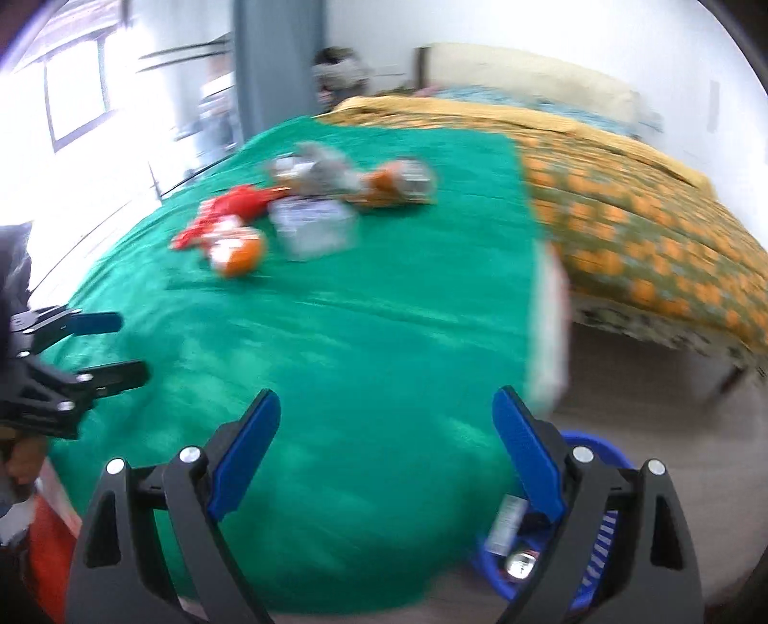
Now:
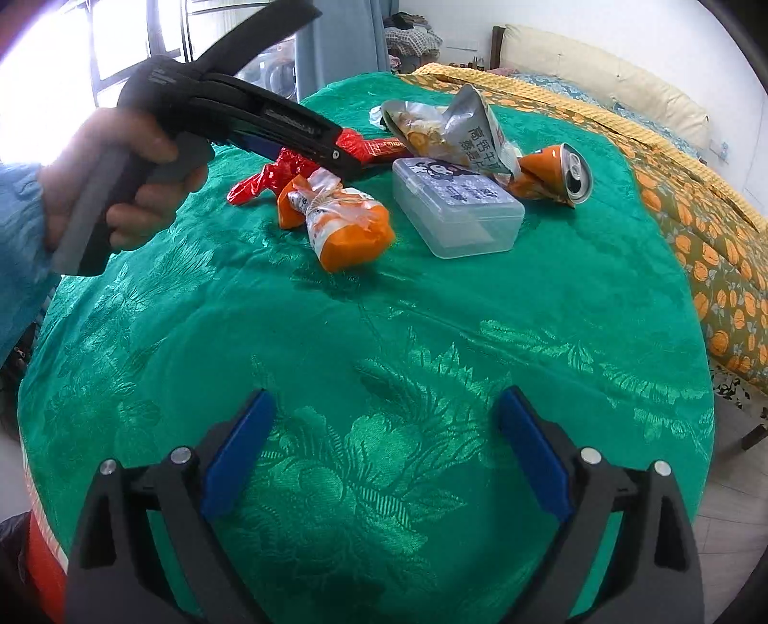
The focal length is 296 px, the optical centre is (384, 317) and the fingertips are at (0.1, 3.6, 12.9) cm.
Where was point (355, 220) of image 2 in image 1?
[238, 247]
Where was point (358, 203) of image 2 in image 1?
[239, 236]
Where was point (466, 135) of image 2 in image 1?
[311, 175]
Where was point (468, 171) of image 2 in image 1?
[324, 198]
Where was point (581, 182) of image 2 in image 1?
[430, 182]
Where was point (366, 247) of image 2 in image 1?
[241, 263]
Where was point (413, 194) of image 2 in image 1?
[280, 223]
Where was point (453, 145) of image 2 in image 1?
[310, 183]
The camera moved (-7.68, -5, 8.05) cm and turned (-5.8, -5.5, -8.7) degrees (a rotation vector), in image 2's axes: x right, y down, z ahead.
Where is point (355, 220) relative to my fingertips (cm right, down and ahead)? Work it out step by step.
In image 1: (238, 247)
Lens distortion: too large to triangulate
Depth by eye ~ 13.4 cm
Right of the camera ~ -1.4 cm
Down from the camera ~ -4.6 cm
Offset = (right, down, depth) - fingertips = (-1.4, -4.6, 13.4) - (0.1, 3.6, 12.9) = (-1.5, -8.2, 0.5) cm
Would the fingertips close on that exact spot? no
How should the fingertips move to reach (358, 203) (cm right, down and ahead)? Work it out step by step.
In image 1: (239, 236)
Lens distortion: too large to triangulate
Depth by eye ~ 14.3 cm
Right of the camera ~ -1.3 cm
Down from the camera ~ -5.8 cm
Offset = (right, down, depth) - fingertips = (-1.3, -5.8, 14.3) - (0.1, 3.6, 12.9) = (-1.4, -9.4, 1.4) cm
Would the fingertips close on that exact spot? no
